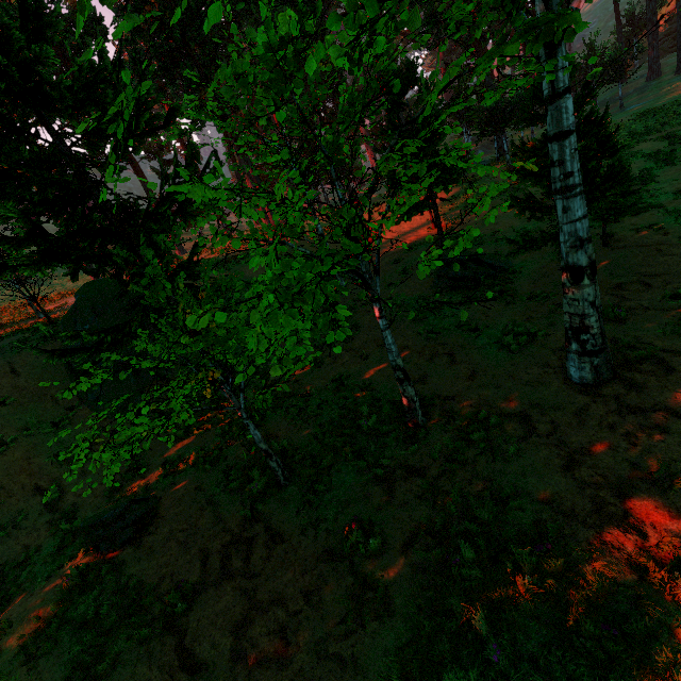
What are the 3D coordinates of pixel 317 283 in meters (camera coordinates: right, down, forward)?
(-0.25, -0.62, 3.69)

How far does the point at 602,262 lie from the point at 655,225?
3030 mm

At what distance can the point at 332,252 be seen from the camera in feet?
12.6

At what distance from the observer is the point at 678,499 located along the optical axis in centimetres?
466

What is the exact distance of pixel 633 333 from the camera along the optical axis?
800cm

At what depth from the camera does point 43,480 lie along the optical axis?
11.2m

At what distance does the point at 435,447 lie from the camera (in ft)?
22.7

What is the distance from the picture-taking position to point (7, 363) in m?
13.5

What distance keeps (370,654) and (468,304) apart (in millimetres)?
10087

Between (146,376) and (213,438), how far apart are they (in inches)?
235

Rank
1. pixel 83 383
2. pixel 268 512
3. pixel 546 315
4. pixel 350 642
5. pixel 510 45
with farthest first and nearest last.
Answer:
1. pixel 546 315
2. pixel 268 512
3. pixel 83 383
4. pixel 350 642
5. pixel 510 45

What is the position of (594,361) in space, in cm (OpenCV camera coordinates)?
(496, 41, 665)

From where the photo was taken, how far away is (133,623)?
230 inches

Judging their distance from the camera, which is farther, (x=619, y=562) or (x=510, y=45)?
(x=619, y=562)

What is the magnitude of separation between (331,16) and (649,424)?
26.6ft

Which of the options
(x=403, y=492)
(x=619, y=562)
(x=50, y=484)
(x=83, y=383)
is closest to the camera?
(x=619, y=562)

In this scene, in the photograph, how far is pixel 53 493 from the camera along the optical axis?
424 inches

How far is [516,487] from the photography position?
5.68m

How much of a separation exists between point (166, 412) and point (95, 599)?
7.54 m

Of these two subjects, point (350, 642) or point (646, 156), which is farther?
point (646, 156)

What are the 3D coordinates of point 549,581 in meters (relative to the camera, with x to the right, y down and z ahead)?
(2.62, 3.02, 4.27)

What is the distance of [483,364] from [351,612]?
608 cm
